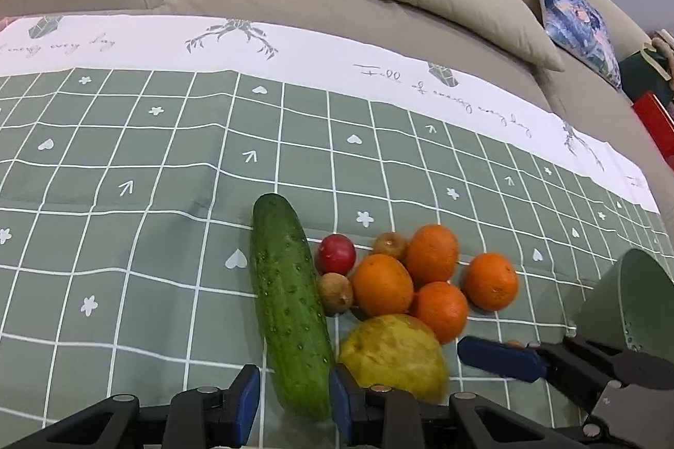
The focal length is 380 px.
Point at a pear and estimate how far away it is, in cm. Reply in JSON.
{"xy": [393, 358], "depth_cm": 19.1}
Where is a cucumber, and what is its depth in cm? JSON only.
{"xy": [287, 298], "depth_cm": 21.9}
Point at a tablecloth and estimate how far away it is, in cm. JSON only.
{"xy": [86, 225], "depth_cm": 24.5}
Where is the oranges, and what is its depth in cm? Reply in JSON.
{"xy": [427, 279], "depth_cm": 25.9}
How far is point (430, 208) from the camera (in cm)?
31.9
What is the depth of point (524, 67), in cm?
57.6
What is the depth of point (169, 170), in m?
0.278
